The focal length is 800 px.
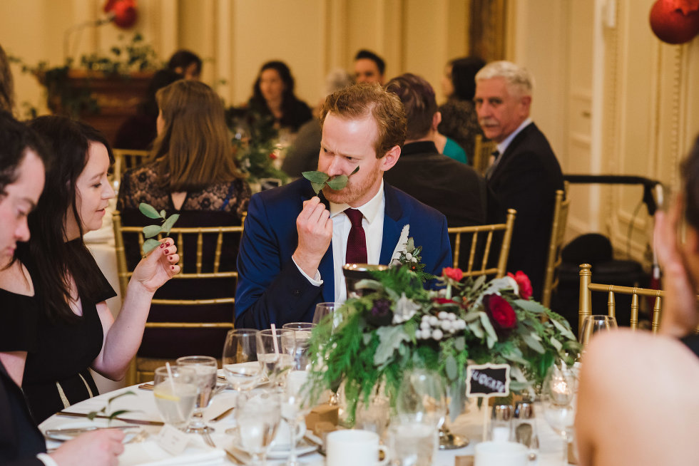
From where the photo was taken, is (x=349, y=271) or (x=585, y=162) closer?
(x=349, y=271)

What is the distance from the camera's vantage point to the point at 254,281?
2236 millimetres

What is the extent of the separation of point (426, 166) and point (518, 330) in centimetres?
187

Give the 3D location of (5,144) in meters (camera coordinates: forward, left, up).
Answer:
(1.40, 0.60, 0.16)

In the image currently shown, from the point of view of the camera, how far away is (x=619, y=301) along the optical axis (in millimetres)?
4234

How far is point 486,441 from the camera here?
140 centimetres

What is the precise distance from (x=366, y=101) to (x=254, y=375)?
0.91 meters

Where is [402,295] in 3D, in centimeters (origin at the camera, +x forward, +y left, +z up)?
(138, -9, -11)

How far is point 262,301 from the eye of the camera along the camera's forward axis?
2.11 meters

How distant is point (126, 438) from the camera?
148cm

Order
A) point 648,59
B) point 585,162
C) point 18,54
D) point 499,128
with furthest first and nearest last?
point 18,54
point 585,162
point 648,59
point 499,128

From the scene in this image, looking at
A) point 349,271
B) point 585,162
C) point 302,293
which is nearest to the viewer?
point 349,271

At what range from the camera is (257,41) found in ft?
27.7

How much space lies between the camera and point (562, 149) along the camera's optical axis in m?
6.95

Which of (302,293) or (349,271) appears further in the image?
(302,293)

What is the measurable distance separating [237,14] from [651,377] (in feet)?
26.0

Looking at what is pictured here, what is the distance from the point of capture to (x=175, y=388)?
1.41m

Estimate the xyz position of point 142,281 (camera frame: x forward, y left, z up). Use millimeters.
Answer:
(2021, 524, -122)

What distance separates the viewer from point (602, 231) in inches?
241

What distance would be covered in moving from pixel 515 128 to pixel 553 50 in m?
2.88

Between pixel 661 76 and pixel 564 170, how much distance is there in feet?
7.29

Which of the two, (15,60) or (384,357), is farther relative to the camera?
(15,60)

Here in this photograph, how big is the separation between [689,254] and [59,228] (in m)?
1.42
